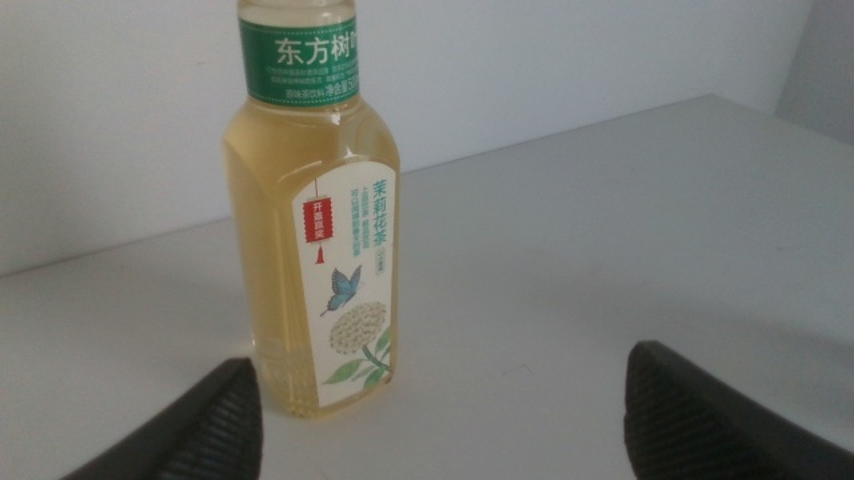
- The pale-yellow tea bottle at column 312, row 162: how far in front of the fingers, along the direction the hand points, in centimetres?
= 10.4
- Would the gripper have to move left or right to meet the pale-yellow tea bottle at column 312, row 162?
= left
